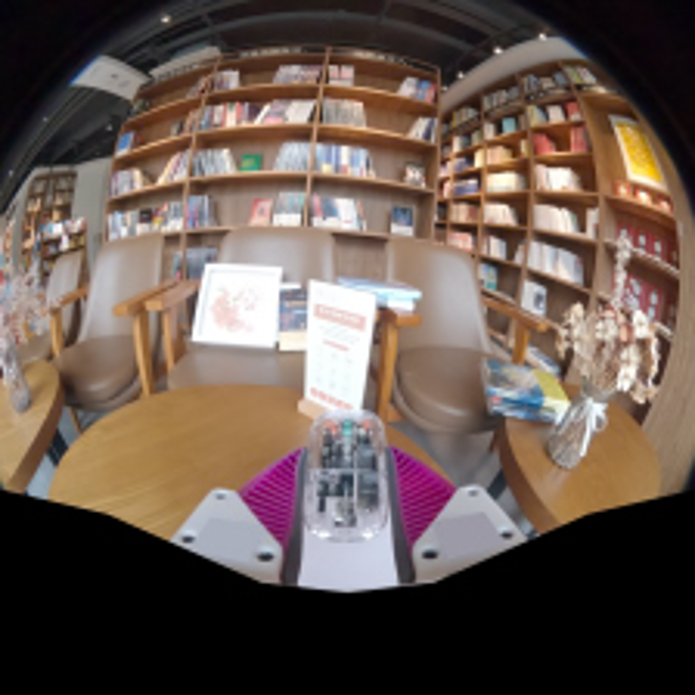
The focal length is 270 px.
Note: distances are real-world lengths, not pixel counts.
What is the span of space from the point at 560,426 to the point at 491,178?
115.07 inches

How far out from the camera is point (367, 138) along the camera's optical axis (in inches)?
60.05

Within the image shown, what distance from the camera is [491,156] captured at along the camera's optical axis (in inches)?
82.14

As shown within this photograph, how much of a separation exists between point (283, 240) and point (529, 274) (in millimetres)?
2255

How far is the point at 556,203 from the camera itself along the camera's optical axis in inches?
60.30

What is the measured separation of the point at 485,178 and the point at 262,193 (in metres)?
2.352

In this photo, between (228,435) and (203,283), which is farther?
(203,283)

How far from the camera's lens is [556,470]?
0.323 m

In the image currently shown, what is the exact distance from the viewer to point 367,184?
5.585 feet

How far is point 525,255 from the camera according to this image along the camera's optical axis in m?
1.915

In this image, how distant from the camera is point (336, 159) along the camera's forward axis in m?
1.500

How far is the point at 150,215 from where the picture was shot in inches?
59.90

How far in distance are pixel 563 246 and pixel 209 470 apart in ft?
8.469

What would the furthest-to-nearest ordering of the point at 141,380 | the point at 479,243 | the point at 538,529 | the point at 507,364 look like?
the point at 479,243 → the point at 141,380 → the point at 507,364 → the point at 538,529

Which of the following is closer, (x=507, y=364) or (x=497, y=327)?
(x=507, y=364)

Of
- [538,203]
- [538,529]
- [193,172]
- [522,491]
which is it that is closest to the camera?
[538,529]

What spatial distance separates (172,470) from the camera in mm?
280

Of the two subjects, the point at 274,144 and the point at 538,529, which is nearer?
the point at 538,529

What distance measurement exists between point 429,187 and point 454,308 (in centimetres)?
119.3

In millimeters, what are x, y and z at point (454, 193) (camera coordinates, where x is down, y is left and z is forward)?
(-2050, -1434, 3027)

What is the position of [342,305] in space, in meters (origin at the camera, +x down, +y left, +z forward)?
(-0.054, 0.006, 0.355)

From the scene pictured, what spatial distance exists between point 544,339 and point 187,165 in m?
3.183

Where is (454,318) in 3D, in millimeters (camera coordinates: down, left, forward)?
(-120, -449, 1080)
